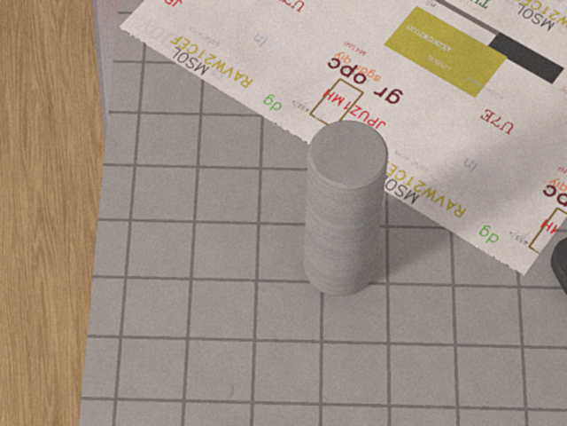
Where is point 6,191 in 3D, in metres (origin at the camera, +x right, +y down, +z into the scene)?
(-0.297, -0.023, 1.661)

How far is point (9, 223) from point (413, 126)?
1.040 m

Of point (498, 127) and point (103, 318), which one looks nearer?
point (103, 318)

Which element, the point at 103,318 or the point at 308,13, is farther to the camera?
the point at 308,13

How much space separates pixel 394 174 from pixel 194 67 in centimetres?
10.1

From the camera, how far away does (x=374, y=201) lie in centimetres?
56.3

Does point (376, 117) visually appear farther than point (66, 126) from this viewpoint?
No

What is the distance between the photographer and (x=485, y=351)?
0.611m

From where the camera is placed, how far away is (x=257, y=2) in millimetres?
694

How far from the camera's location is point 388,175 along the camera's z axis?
2.132 feet

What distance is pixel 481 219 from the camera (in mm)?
640

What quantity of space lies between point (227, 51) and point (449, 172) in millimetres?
113

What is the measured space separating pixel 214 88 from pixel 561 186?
154 mm

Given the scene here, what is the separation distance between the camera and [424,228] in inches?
25.10

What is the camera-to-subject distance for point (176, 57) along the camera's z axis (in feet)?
2.227

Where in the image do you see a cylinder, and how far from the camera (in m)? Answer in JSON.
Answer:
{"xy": [344, 206], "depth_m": 0.558}

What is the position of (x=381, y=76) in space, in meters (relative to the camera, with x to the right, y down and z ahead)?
(0.043, -0.059, 0.675)

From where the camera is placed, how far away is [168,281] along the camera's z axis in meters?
0.624
